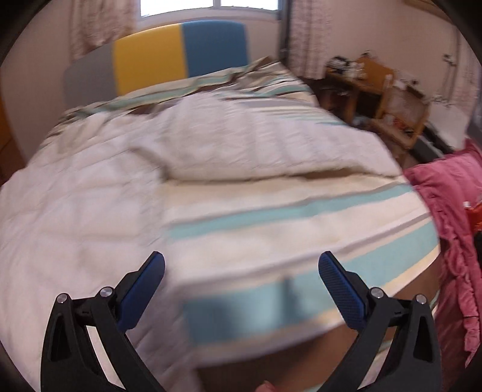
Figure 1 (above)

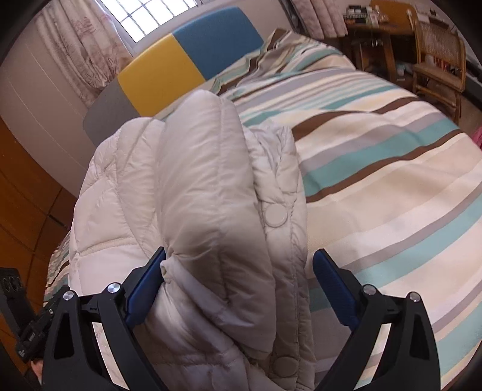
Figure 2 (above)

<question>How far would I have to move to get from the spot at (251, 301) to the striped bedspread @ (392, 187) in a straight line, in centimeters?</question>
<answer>Just about 14.7 centimetres.</answer>
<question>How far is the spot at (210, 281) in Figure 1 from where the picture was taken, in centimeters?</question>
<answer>About 15.2 centimetres.</answer>
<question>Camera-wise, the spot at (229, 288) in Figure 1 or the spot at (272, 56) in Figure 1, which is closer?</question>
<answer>The spot at (229, 288) in Figure 1, by the look of it.</answer>
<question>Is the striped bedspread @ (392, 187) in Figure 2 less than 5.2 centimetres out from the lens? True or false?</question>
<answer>false</answer>
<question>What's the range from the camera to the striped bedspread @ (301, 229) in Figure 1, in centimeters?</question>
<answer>Roughly 19.1 centimetres.</answer>
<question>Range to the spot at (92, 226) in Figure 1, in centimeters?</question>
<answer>15.0 centimetres, roughly.</answer>
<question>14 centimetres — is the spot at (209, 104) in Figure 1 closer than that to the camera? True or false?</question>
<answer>false</answer>
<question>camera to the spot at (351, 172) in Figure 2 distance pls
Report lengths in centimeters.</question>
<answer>Close to 15.0 centimetres.</answer>
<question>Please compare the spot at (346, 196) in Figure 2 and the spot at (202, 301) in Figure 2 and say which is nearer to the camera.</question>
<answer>The spot at (202, 301) in Figure 2, it seems.</answer>
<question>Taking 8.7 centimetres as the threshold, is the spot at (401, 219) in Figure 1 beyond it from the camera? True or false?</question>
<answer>true</answer>
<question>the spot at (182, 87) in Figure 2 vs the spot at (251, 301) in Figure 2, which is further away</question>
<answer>The spot at (182, 87) in Figure 2, I'd say.</answer>
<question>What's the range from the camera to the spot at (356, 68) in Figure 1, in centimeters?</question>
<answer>Close to 109.6 centimetres.</answer>
